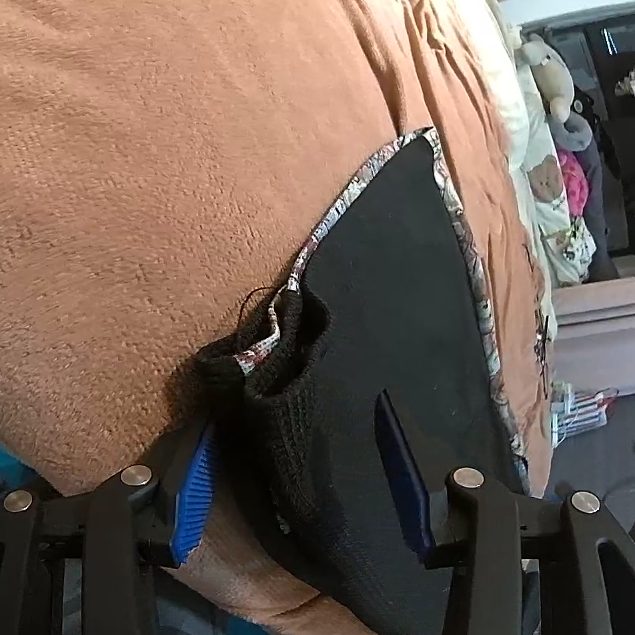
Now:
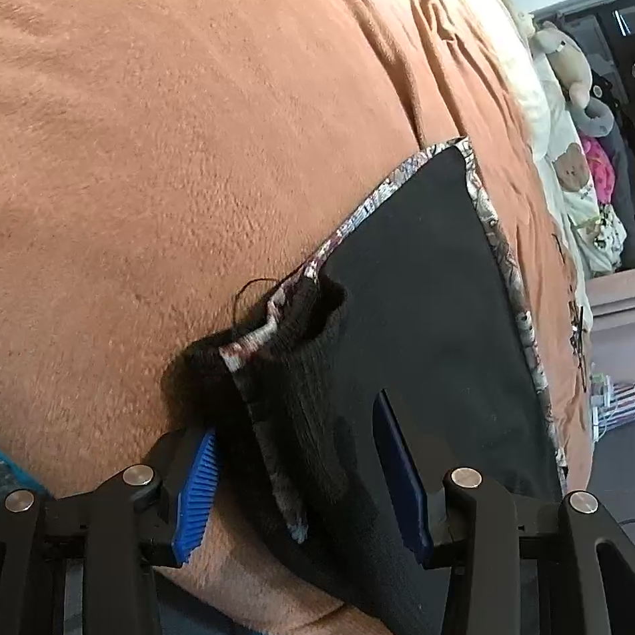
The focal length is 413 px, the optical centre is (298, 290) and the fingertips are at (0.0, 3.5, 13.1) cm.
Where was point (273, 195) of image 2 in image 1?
[272, 203]
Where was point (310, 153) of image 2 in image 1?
[305, 161]
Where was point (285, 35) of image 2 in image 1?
[287, 41]
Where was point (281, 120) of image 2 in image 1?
[280, 128]
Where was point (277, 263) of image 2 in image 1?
[274, 270]
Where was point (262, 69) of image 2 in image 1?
[265, 76]
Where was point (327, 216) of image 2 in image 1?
[313, 222]
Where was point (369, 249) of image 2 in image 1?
[343, 251]
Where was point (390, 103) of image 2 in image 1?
[379, 113]
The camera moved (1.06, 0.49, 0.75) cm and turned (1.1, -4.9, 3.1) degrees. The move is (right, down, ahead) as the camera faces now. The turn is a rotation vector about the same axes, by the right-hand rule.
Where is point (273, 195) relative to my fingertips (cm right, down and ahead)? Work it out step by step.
Match in image 1: (272, 203)
Lens distortion: small
With the camera's turn undone = (272, 203) rotated by (-1.1, 4.9, -3.1) degrees = (303, 212)
Parallax in x = 303 − 273 = 30 px
Pixels from centre = 303 − 298 = 5 px
Depth = (focal length × move right − pixels from centre × move ahead) / parallax = (413 × 1.06 − 5 × 0.75) / 30 = (437.78 − 3.75) / 30 = 434.03 / 30 = 14.5 cm
Right of the camera = (x − centre x) × depth / focal length = (273 − 298) × 14.5 / 413 = -0.9 cm
Down from the camera = (y − centre y) × depth / focal length = (195 − 290) × 14.5 / 413 = -3.3 cm
Offset = (right, down, depth) − fingertips = (-0.9, -3.3, 14.5) − (0.0, 3.5, 13.1) = (-0.9, -6.8, 1.4) cm
If I closed now, would that point be between the fingertips? no
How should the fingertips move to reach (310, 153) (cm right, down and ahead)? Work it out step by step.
Match in image 1: (305, 161)
Lens distortion: small
With the camera's turn undone = (305, 161) rotated by (-1.1, 4.9, -3.1) degrees = (334, 168)
Parallax in x = 334 − 310 = 24 px
Pixels from centre = 334 − 298 = 36 px
Depth = (focal length × move right − pixels from centre × move ahead) / parallax = (413 × 1.06 − 36 × 0.75) / 24 = (437.78 − 27) / 24 = 410.78 / 24 = 17.1 cm
Right of the camera ≈ 0.5 cm
Down from the camera ≈ -5.9 cm
Offset = (right, down, depth) − fingertips = (0.5, -5.9, 17.1) − (0.0, 3.5, 13.1) = (0.5, -9.4, 4.0) cm
If I closed now, would that point be between the fingertips? no
